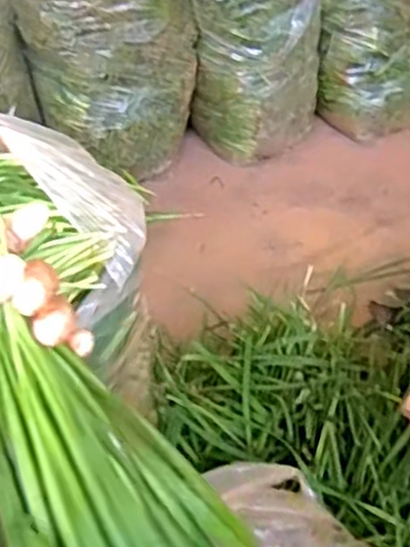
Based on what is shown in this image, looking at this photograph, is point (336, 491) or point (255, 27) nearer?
point (336, 491)

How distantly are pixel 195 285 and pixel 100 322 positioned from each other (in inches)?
25.73

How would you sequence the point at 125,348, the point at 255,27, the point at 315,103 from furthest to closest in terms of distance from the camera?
the point at 315,103 > the point at 255,27 > the point at 125,348

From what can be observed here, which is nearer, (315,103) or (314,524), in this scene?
(314,524)

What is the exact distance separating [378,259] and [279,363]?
1.715 feet

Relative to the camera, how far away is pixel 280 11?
1407 millimetres

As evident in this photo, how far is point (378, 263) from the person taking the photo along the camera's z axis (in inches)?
52.22

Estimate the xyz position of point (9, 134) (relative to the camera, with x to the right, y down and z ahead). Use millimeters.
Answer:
(-175, -125, 598)

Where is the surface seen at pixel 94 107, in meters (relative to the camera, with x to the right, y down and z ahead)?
(-0.231, -0.348, 1.393)

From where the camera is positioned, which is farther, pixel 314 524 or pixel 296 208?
pixel 296 208

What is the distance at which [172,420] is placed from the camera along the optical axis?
33.19 inches

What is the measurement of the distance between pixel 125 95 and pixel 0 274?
1.156m

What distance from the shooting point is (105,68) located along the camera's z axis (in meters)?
1.364

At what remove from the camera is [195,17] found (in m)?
1.398

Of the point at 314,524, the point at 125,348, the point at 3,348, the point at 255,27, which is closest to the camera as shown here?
the point at 3,348

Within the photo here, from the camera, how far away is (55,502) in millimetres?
310

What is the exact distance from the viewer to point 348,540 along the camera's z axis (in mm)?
696

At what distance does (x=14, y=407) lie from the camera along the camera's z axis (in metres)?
0.320

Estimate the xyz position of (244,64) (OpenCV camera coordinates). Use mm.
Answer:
(86, -452, 1431)

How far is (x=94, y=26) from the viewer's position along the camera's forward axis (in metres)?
1.312

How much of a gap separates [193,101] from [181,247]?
390mm

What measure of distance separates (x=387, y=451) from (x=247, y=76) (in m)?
0.879

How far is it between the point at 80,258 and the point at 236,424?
0.380 metres
